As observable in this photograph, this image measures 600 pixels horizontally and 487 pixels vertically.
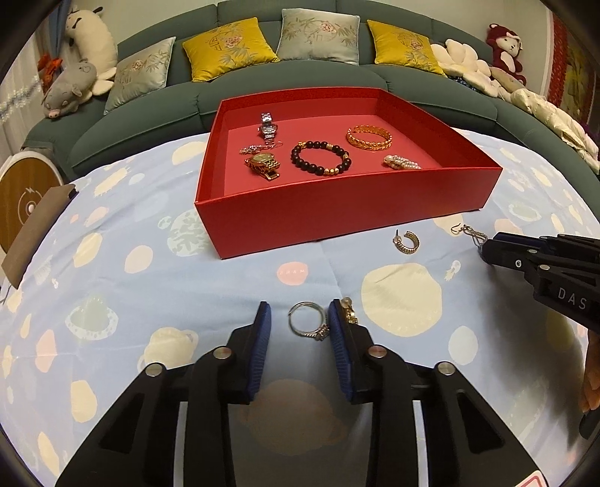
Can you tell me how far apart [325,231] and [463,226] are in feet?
0.404

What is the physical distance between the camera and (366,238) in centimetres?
15.7

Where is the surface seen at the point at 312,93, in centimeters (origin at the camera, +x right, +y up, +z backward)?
(1.6, 22.3, -27.2)

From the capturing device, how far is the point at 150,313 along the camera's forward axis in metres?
0.125

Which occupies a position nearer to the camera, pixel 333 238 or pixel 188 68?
pixel 333 238

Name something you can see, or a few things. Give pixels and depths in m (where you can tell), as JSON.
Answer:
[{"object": "small gold hoop earring", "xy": [348, 311]}, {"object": "ribbed gold half-hoop earring", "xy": [406, 242]}, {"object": "small stone setting", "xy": [309, 321], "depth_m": 0.122}]

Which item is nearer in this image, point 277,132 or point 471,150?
point 471,150

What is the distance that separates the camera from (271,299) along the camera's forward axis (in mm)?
131

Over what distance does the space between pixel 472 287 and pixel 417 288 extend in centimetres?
4.6

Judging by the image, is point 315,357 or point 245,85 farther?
point 245,85

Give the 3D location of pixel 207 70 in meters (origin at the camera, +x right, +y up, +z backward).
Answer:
(-0.425, 0.820, -0.752)

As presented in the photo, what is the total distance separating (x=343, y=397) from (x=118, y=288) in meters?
0.171

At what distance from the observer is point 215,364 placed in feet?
0.230

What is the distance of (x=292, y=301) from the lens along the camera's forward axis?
0.130m

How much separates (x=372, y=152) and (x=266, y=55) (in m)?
1.019

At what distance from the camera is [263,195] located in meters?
0.115

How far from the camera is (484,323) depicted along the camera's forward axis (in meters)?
0.110

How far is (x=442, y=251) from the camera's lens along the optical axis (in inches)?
5.80
